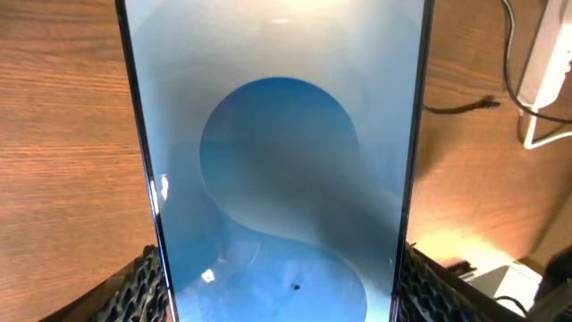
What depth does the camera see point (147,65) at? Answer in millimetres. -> approx. 76 millimetres
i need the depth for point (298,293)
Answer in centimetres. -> approx. 9.7 centimetres
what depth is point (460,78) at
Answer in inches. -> approx. 13.2 inches
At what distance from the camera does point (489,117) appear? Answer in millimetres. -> approx. 397 millimetres
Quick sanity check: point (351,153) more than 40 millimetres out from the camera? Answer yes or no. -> yes
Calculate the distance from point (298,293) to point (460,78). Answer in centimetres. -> approx. 34.1 centimetres
